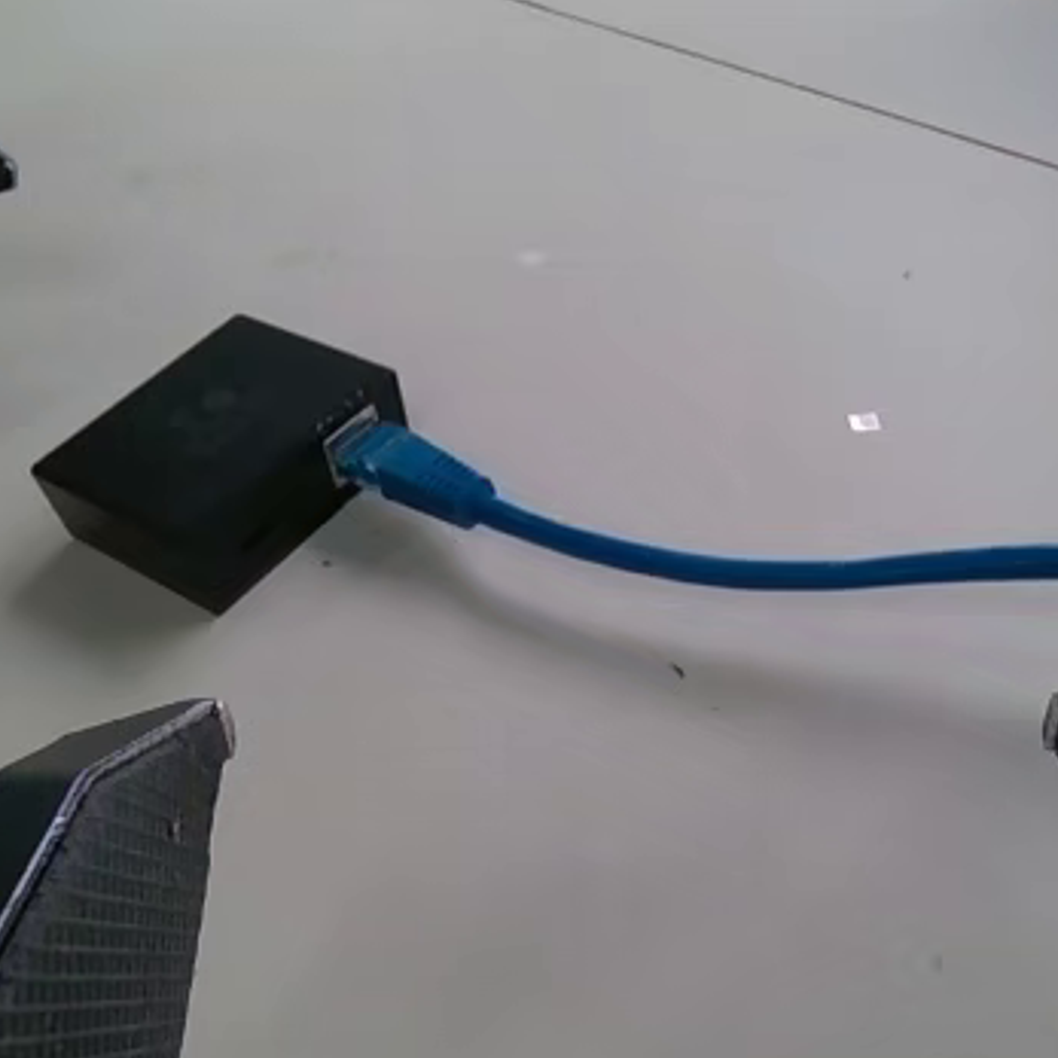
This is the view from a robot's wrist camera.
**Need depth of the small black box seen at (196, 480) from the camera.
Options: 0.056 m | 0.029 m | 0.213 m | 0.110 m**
0.213 m

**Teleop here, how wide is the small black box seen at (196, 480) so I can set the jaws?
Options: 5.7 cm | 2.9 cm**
5.7 cm

